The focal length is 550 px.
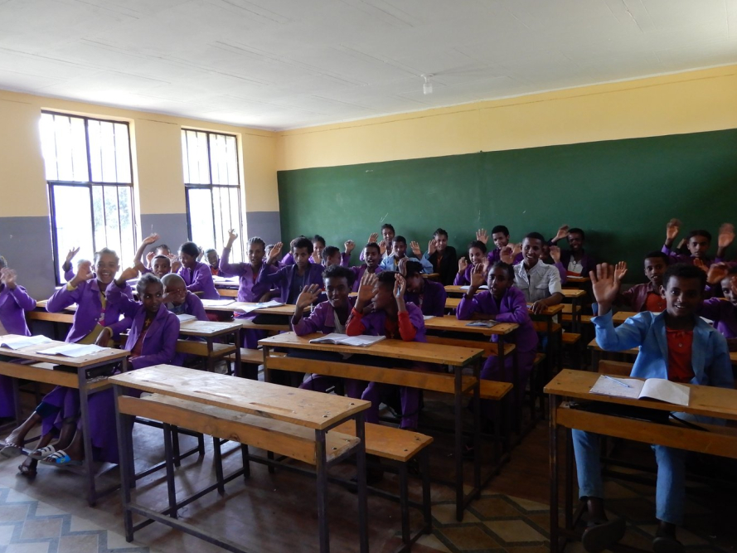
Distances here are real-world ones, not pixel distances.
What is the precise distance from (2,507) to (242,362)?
69.6 inches

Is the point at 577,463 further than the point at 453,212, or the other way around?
the point at 453,212

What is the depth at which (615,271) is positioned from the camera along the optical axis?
2.50m

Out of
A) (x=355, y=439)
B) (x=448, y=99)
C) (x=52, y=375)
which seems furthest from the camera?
(x=448, y=99)

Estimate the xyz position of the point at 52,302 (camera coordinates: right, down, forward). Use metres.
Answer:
(-2.38, 0.19, 4.10)

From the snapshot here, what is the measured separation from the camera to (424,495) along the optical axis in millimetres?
2487

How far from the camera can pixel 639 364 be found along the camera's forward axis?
2.57m

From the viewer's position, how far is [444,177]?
25.6 ft

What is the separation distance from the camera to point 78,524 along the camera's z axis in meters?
2.68

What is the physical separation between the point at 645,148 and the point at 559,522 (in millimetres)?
5169

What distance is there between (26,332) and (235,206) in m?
4.63

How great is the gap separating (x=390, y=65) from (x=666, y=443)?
4.39m

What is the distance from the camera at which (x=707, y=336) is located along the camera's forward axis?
2.41 m

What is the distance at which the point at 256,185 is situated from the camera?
905cm

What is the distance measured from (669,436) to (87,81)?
5.87 meters

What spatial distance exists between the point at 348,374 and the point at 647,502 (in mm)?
1624

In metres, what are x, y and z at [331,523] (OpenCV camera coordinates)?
(-0.18, 1.19, 2.63)

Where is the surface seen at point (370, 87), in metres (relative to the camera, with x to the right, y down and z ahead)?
(0.03, -2.18, 6.31)

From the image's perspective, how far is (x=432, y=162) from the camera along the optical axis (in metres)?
7.88

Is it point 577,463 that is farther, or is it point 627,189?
point 627,189

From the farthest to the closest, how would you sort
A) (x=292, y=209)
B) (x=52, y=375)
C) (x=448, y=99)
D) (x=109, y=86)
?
(x=292, y=209), (x=448, y=99), (x=109, y=86), (x=52, y=375)

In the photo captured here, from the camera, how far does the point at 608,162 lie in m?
6.58
